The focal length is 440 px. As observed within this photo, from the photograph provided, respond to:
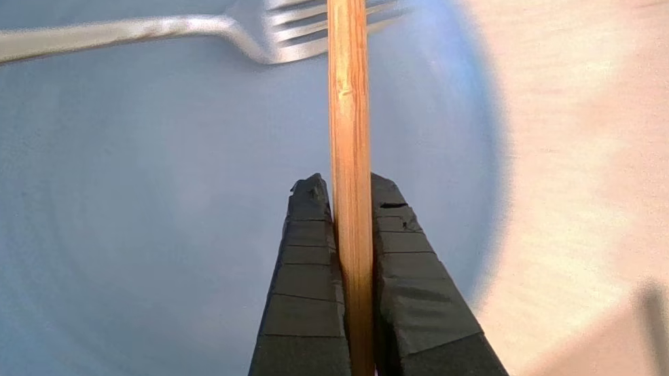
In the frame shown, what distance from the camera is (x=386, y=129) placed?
188mm

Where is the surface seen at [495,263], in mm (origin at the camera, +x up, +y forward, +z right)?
(-37, 220, 78)

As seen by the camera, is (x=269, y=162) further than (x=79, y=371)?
Yes

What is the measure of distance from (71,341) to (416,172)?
0.146 metres

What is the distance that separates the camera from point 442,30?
199 mm

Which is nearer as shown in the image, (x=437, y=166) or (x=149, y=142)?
(x=149, y=142)

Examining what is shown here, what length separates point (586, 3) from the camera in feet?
0.839

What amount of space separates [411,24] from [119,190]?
132mm

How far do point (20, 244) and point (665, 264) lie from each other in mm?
347

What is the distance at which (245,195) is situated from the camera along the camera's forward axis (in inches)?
6.43

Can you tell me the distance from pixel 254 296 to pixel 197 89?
0.258ft

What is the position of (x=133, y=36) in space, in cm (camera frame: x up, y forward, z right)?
(5.0, 14.6, -6.7)

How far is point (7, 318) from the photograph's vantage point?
0.120 meters

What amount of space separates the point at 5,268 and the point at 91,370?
0.040 meters

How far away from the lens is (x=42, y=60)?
0.436 ft

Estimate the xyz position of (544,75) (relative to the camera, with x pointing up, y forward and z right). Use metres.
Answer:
(0.058, 0.239, 0.108)

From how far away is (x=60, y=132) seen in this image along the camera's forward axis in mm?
137

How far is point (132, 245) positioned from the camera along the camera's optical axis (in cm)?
14.7

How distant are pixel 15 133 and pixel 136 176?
37 millimetres

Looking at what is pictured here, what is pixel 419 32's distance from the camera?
19.1cm

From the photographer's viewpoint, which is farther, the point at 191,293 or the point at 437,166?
the point at 437,166
